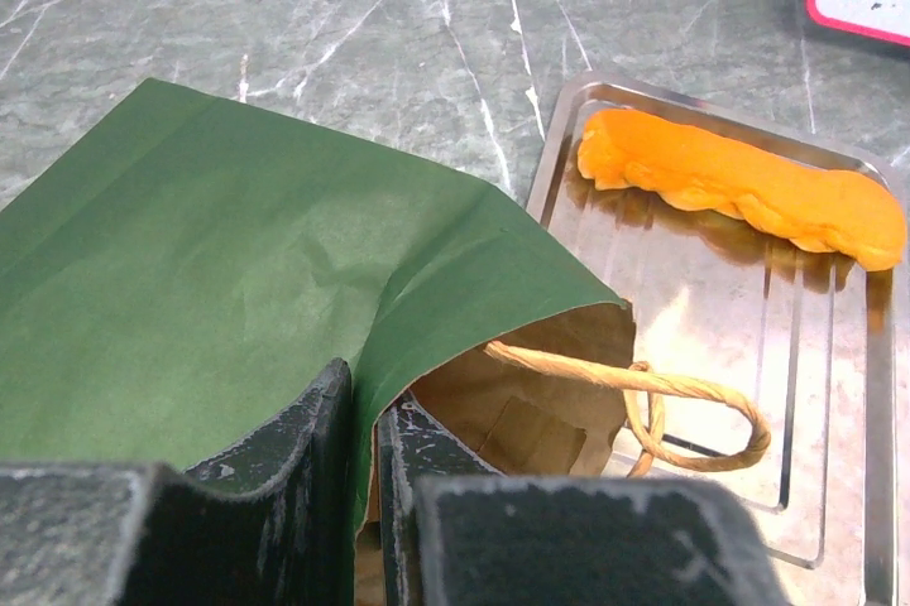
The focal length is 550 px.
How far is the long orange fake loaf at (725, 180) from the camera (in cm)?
35.3
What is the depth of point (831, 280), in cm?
37.2
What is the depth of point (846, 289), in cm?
37.0
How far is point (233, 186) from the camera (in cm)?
29.0
